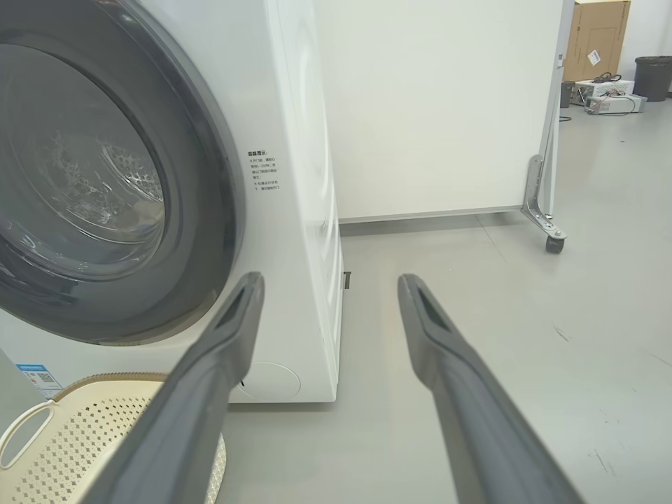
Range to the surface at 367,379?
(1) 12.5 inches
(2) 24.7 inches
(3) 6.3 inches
(2) 24.7 inches
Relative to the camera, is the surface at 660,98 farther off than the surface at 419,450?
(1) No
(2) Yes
(2) Yes
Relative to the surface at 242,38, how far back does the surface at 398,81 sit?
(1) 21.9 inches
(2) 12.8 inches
(1) 21.9 inches
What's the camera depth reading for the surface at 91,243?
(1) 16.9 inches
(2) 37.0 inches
(1) 16.9 inches
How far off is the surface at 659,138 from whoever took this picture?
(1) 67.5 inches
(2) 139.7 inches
(1) 67.5 inches
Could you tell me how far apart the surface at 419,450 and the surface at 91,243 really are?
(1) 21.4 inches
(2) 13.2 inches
(1) 21.4 inches
